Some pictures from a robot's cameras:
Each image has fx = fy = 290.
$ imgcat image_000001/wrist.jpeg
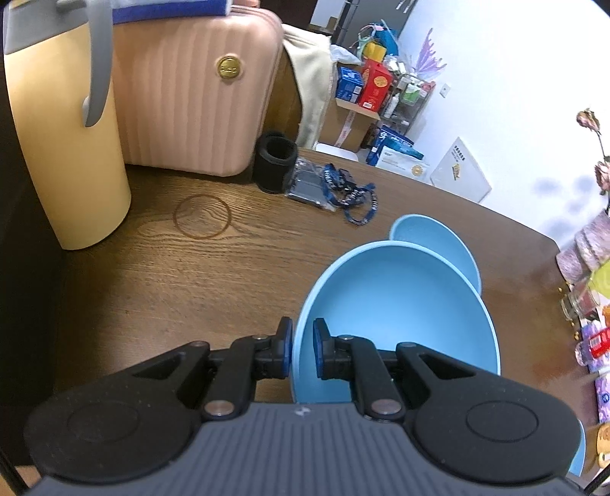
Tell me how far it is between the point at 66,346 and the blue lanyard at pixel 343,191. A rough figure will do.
Approximately 45 centimetres.
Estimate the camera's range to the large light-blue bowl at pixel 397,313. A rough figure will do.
Around 20 centimetres.
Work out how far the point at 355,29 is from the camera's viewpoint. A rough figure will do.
About 209 centimetres.
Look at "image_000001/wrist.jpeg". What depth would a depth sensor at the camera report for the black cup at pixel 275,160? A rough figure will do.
The depth is 37 centimetres.
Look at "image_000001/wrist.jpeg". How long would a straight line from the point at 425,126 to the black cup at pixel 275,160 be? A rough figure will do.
About 174 centimetres.
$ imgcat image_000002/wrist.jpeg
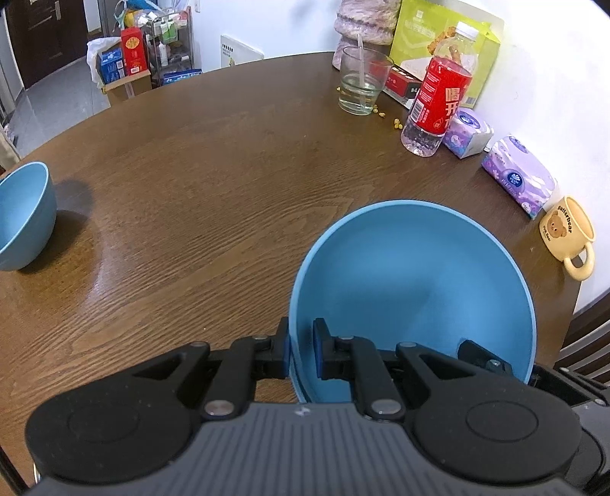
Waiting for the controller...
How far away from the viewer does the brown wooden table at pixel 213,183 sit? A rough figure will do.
Close to 33 centimetres.
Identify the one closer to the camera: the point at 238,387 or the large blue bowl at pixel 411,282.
The point at 238,387 is nearer.
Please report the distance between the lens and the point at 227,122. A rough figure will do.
I'd estimate 40 centimetres.
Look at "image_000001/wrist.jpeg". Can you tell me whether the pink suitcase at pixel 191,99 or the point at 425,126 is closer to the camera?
Looks like the pink suitcase at pixel 191,99.
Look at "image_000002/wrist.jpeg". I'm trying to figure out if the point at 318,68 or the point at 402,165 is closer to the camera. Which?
The point at 402,165 is closer to the camera.
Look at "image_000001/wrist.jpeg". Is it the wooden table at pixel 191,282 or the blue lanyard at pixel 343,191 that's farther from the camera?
I think the blue lanyard.
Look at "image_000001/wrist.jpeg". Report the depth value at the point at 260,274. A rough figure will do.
Depth: 34 centimetres.
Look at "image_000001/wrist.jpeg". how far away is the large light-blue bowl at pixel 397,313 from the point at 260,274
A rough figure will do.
It's about 19 centimetres.
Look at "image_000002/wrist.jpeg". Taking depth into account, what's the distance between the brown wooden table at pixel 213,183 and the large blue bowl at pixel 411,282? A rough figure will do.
26 centimetres
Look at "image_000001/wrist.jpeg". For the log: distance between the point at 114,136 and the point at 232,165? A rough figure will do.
Close to 17 centimetres.
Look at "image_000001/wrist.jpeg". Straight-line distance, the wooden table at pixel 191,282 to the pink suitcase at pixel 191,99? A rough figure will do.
Around 22 centimetres, point to point.
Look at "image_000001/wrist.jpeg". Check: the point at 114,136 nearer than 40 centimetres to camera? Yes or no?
Yes
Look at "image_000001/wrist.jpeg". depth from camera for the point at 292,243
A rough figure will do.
Its depth is about 38 centimetres.
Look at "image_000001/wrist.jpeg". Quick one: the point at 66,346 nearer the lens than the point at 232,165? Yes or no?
Yes
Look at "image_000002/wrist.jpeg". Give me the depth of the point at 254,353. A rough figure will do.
Maybe 9 centimetres.
